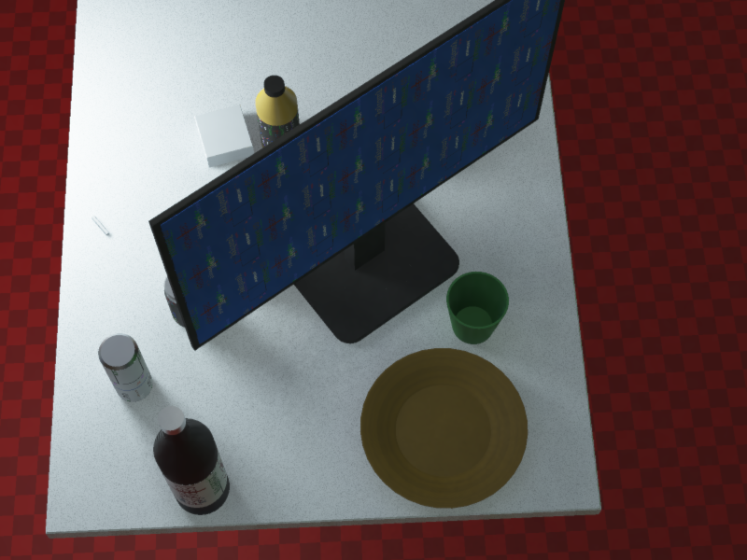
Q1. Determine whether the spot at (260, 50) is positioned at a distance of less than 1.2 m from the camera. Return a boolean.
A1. False

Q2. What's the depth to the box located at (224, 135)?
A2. 1.97 m.

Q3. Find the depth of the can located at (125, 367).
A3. 1.70 m.

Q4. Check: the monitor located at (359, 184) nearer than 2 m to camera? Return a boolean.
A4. True

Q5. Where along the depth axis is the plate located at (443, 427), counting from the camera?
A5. 1.80 m.

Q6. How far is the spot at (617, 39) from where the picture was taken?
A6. 3.16 m.

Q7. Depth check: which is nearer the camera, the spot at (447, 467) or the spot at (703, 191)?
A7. The spot at (447, 467).

